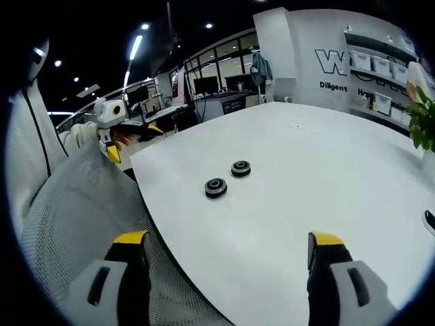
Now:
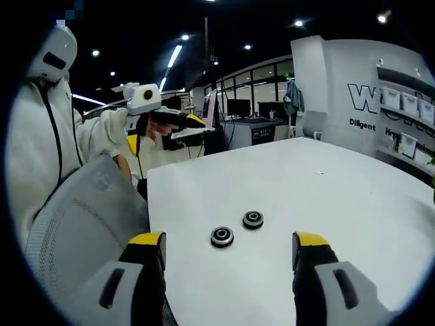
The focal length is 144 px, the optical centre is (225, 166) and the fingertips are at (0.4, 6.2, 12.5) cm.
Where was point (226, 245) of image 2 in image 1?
[220, 194]
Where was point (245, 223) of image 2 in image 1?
[233, 172]
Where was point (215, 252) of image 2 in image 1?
[210, 203]
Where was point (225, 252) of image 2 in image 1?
[220, 202]
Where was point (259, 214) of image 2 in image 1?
[246, 162]
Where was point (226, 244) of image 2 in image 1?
[220, 192]
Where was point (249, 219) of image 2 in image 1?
[236, 167]
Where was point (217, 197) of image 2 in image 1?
[201, 159]
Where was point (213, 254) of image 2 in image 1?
[210, 205]
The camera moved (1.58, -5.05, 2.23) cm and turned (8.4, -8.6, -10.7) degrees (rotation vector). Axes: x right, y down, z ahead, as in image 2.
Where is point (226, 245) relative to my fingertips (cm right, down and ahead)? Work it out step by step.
Same point in image 1: (220, 194)
Lens distortion: too large to triangulate
Depth: about 23.1 cm
Right of the camera: about 0.3 cm
Down from the camera: about 14.3 cm
Offset = (right, down, depth) - fingertips = (0.3, 14.3, 23.1) - (0.4, 6.2, 12.5) = (-0.1, 8.1, 10.6) cm
Between the fingers? no
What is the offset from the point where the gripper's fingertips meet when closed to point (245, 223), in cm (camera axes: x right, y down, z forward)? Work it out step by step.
Same point in image 1: (233, 172)
Lens distortion: too large to triangulate
Depth: about 27.6 cm
Right of the camera: about 4.1 cm
Down from the camera: about 11.7 cm
Offset = (right, down, depth) - fingertips = (4.1, 11.7, 27.6) - (0.4, 6.2, 12.5) = (3.7, 5.5, 15.1) cm
Between the fingers? no
